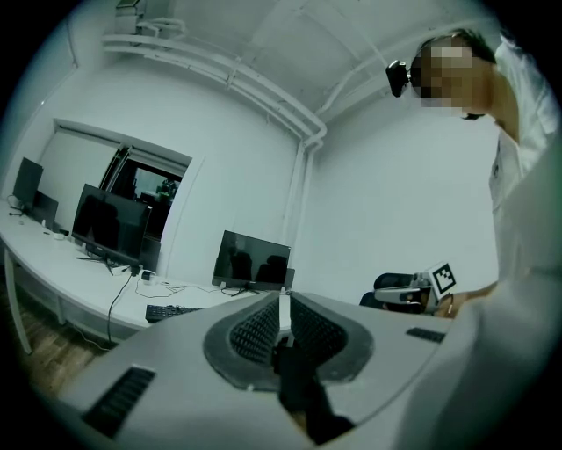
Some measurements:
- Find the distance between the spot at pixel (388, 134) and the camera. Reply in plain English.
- The spot at pixel (388, 134) lies at roughly 111.1cm from the camera.
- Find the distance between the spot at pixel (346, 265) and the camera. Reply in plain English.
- The spot at pixel (346, 265) lies at roughly 113.7cm from the camera.
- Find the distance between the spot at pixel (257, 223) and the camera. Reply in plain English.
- The spot at pixel (257, 223) lies at roughly 135.2cm from the camera.
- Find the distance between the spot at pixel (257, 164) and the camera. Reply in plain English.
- The spot at pixel (257, 164) lies at roughly 141.6cm from the camera.
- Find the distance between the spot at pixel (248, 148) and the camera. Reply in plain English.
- The spot at pixel (248, 148) lies at roughly 136.6cm from the camera.
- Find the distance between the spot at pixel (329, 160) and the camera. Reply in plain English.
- The spot at pixel (329, 160) lies at roughly 172.4cm from the camera.
